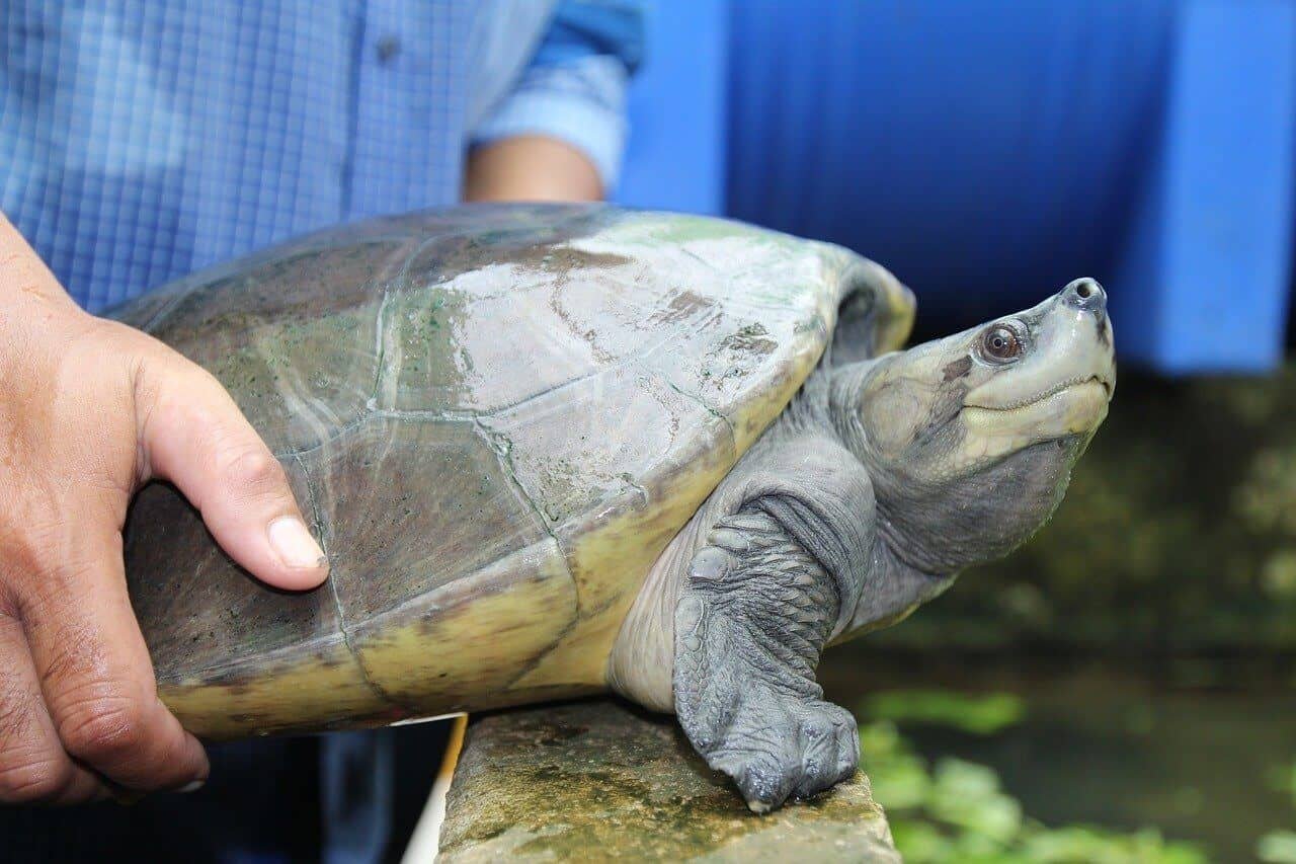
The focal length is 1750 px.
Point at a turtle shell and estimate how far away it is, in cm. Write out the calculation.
Location: (473, 445)
Edges: (143, 627), (842, 250)
Apparent size = √((842 - 143)² + (627 - 250)²) = 794 px
Physical size ≈ 35.0 cm
Depth = focal length × physical size / apparent size = 1750 × 35.0 / 794 = 77.1 cm
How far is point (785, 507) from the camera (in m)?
0.766
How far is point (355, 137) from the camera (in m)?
1.011
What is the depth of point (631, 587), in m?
0.766
